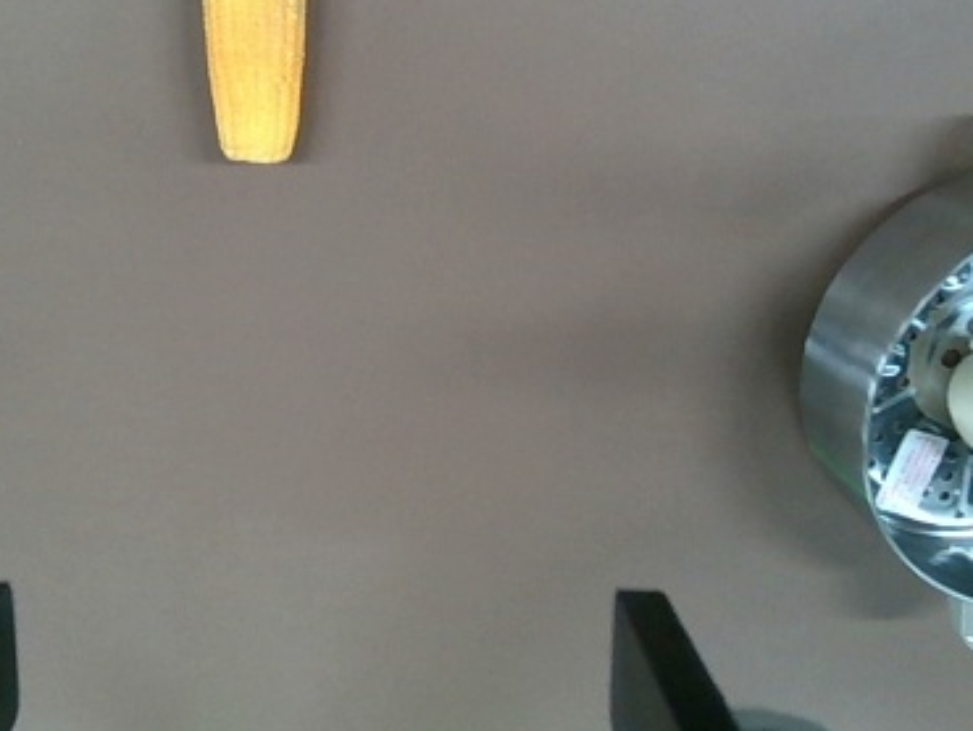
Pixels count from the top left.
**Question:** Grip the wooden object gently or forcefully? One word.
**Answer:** Gently

**Question:** Left/right offset of the perforated steel steamer bowl at (858, 372) with respect to the end effector in cm?
**Answer:** Something like 25.9cm right.

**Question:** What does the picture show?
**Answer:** A gripper's dark fingers are over a plain grey-brown surface, with the end of a yellowish wooden object at the top left and a round metal container with a perforated metal piece inside at the right.

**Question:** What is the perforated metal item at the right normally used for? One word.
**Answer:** Steaming

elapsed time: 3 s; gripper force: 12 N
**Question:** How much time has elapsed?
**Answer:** 3 seconds have elapsed.

